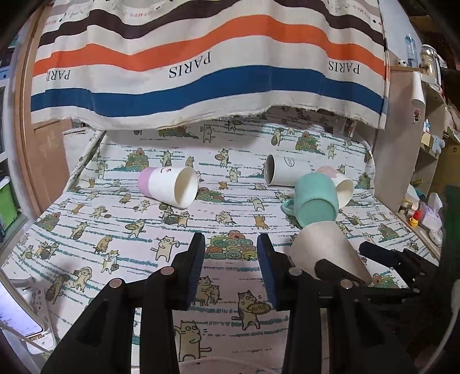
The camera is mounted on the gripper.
Measured across, the white cup near (173,186) comes to 6.7 cm.
The estimated distance from the mint-green cup near (315,203) to the striped fabric near (114,65) is 54.6 cm.
